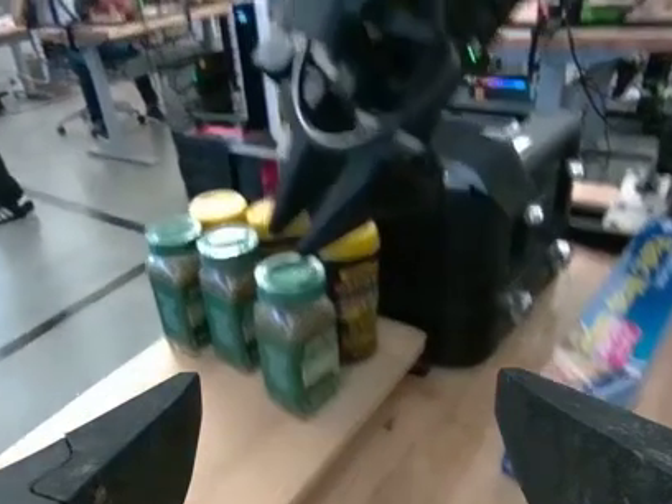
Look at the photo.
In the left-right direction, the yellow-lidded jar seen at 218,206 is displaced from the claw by 73 mm left.
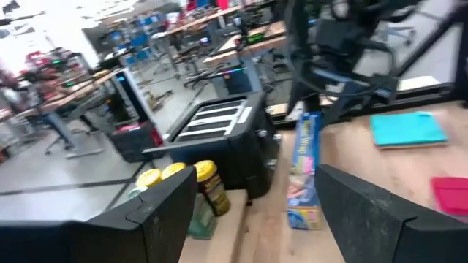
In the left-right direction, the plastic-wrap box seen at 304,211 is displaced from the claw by 109 mm right.
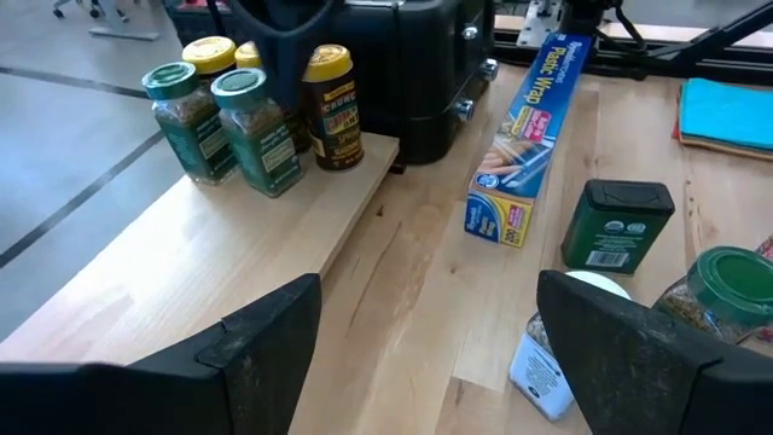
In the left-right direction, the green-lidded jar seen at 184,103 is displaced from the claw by 188 mm left.
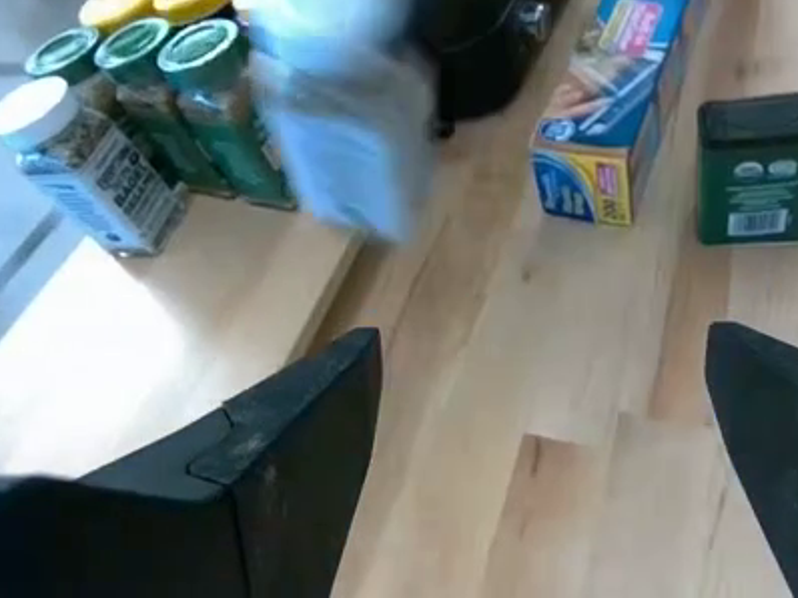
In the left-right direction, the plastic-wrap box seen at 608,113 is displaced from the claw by 63 mm right.
